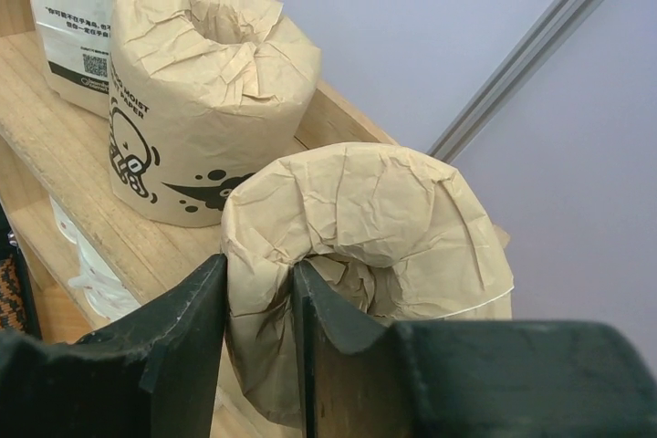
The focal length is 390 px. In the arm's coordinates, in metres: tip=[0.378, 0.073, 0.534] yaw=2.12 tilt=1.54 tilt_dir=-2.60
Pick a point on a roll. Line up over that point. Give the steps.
Roll: pixel (214, 68)
Where the gripper would land: (258, 264)
Offset right in the picture ≈ -0.029 m
Offset up in the picture ≈ 0.081 m
Picture right, in the arm's axes = (cos(yaw), sin(yaw)) = (cos(2.12), sin(2.12)) = (-0.522, 0.853)
Picture up, in the arm's axes = (-sin(yaw), cos(yaw)) = (-0.853, -0.522)
Move = offset right × picture right + offset up × picture up = -0.029 × (-0.522, 0.853) + 0.081 × (-0.853, -0.522) = (-0.054, -0.067) m
Goal = tip + move = (0.378, 0.073) + (-0.054, -0.067) = (0.324, 0.006) m
Distance to move = √((-0.054)² + (-0.067)²) = 0.086 m
Lined up before the move (within 0.02 m)? 0.086 ≥ 0.02, so no
